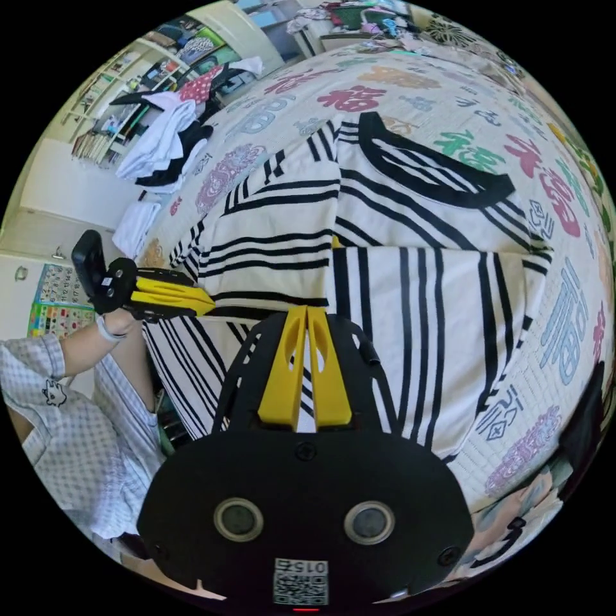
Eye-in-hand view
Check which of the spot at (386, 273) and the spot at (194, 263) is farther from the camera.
the spot at (194, 263)
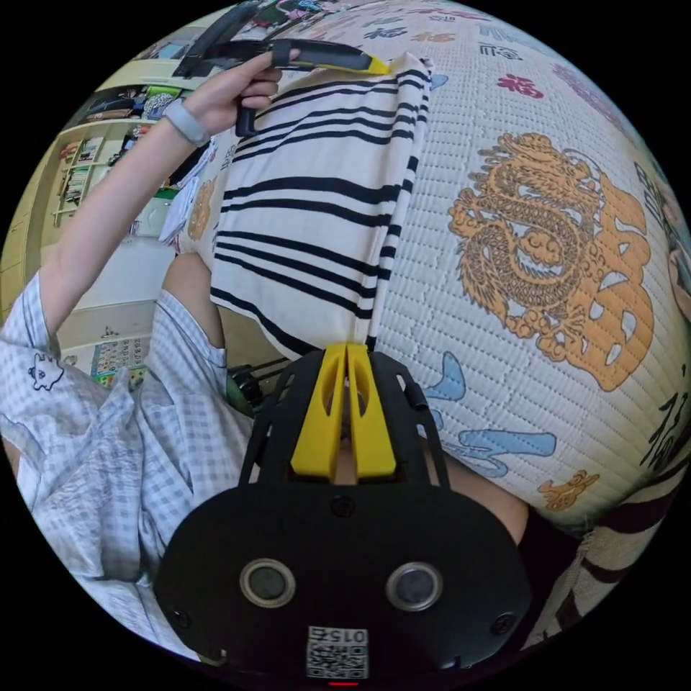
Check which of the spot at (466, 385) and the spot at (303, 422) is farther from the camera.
the spot at (466, 385)
